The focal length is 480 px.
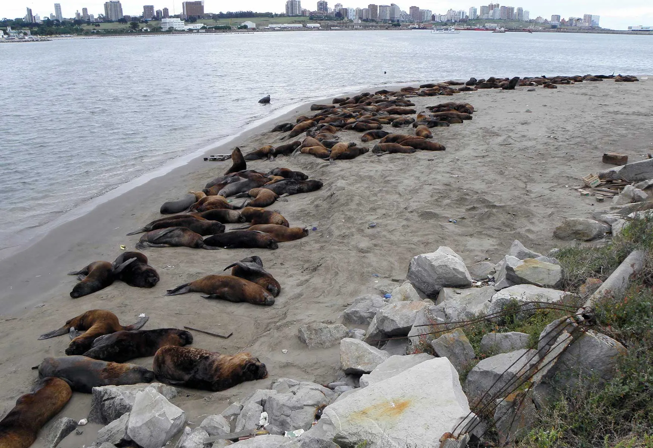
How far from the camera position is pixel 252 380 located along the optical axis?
4840 mm

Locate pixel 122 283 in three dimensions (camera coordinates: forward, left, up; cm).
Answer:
(742, 316, -92)

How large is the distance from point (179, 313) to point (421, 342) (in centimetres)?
348

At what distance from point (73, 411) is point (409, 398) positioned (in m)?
3.42

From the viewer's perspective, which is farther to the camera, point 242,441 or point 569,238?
point 569,238

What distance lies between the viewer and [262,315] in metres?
6.16

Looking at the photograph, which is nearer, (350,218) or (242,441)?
(242,441)

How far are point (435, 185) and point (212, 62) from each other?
53.1 metres

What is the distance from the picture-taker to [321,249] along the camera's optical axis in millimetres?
7793

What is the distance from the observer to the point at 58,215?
1089cm

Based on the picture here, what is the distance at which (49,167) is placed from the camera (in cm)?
1464

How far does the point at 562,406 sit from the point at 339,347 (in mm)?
2499

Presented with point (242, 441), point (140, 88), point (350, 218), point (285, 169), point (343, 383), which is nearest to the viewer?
point (242, 441)

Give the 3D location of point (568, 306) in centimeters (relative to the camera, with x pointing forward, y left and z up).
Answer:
(370, -186, -63)

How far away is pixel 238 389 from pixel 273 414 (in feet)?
3.34

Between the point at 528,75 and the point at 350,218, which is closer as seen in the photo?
the point at 350,218

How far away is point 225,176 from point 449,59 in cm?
5134

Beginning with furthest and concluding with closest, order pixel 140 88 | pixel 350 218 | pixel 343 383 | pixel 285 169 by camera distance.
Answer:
pixel 140 88
pixel 285 169
pixel 350 218
pixel 343 383

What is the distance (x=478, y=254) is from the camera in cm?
686

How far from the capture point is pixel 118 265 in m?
7.66

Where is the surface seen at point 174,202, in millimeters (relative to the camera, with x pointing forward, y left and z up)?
(10617, 3365, 485)

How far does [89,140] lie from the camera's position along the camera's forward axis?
18.0 meters

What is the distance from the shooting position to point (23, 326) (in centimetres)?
643
